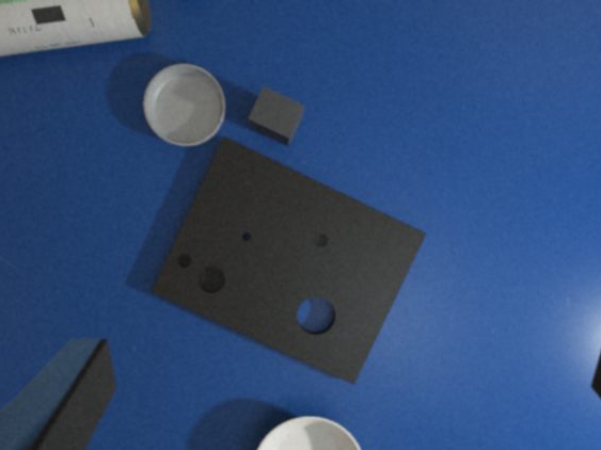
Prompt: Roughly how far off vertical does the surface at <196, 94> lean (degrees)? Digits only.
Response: 90

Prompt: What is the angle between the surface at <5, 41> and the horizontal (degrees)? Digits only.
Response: 66

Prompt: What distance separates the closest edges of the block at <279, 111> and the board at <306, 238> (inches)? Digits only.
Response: 0.6

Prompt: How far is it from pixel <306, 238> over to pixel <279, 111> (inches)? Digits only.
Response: 3.7

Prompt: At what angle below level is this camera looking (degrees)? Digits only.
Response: 88

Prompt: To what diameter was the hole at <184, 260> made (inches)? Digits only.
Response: 0.4

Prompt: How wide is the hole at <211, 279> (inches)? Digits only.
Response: 0.8

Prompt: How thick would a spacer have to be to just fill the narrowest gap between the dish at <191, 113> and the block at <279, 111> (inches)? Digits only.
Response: 0.8

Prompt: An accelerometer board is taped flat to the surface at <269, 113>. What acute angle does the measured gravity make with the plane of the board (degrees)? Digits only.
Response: 90

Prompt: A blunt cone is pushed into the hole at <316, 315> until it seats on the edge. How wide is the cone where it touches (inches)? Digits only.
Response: 1.2

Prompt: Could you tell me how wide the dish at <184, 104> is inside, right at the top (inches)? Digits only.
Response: 2.2

